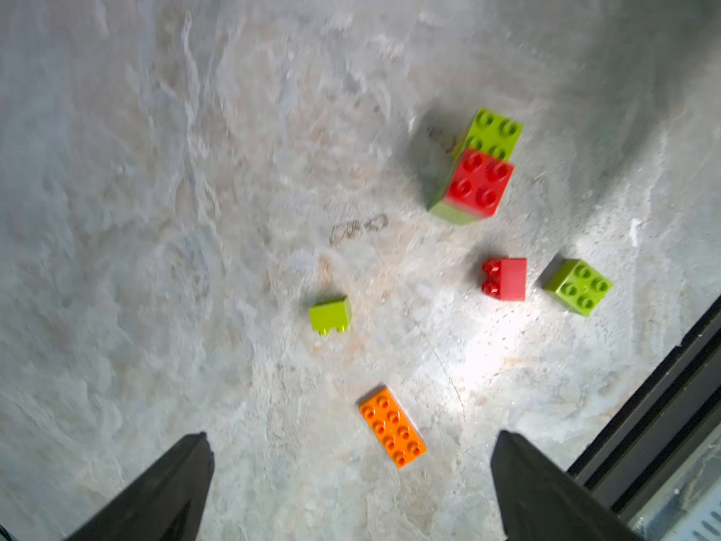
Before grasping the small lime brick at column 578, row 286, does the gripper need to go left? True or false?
False
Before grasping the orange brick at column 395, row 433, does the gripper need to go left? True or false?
False
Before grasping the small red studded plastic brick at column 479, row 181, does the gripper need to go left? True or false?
False
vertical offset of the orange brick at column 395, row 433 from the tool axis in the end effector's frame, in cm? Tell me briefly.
You'd move 15.7 cm down.
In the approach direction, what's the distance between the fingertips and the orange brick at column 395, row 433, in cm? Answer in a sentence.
Along the gripper's pointing direction, the orange brick at column 395, row 433 lies ahead of the fingertips by 12.4 cm.
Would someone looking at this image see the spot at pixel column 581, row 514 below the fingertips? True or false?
True.
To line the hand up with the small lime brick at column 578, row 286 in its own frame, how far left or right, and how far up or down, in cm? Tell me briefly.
Shift 18.4 cm right and 2.9 cm down.
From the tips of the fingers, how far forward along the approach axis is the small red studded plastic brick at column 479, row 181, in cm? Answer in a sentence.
Looking down the gripper's axis, the fingertips are behind the small red studded plastic brick at column 479, row 181 by 13.1 cm.
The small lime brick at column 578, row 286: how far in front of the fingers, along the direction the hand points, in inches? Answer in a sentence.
Along the tool axis, the small lime brick at column 578, row 286 sits beyond the tool tip by 5.9 in.
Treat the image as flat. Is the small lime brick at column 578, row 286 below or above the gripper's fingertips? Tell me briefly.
In the image, the small lime brick at column 578, row 286 is above the gripper's fingertips.
